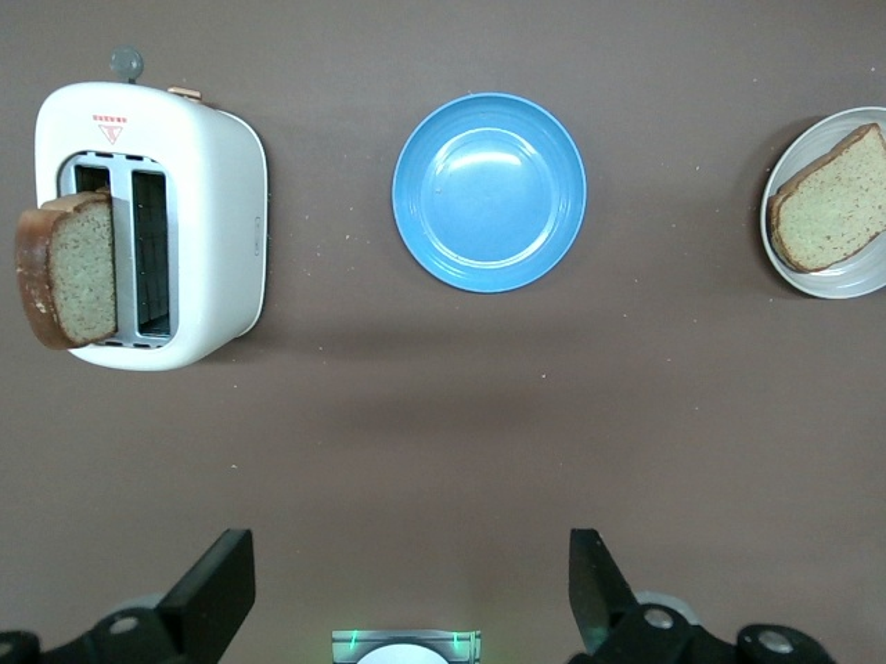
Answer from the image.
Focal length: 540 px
1. To keep the toaster in view, which half of the photo should you cover, the right or left?
Right
2. Sorting detections by x descending, would the toaster come after or before an object sitting exactly at the image centre?
After
